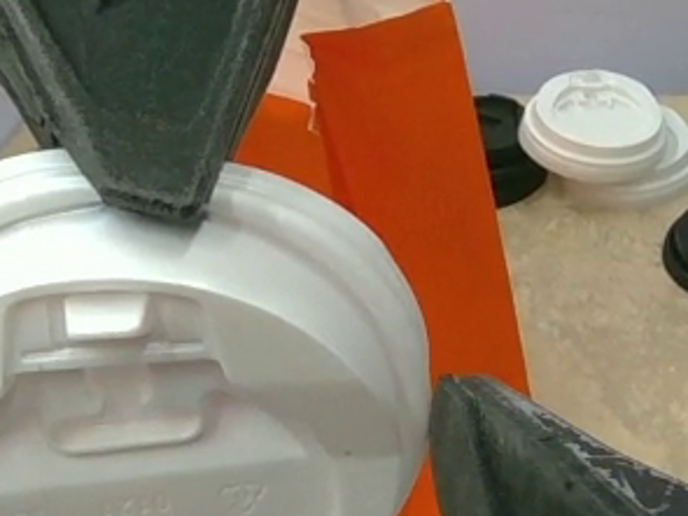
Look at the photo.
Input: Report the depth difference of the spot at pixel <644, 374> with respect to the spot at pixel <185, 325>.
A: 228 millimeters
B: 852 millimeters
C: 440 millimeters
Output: C
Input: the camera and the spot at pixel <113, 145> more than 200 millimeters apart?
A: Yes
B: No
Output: B
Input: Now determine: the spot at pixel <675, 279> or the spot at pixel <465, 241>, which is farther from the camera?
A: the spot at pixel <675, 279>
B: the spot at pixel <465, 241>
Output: A
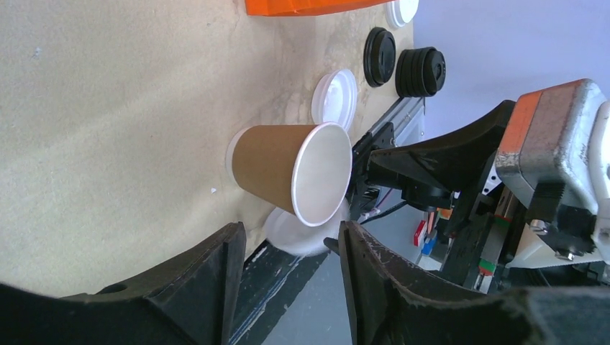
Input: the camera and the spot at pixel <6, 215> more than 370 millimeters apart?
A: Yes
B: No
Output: B
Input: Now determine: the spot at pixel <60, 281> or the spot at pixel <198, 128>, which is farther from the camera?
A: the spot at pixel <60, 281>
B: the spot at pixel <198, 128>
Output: B
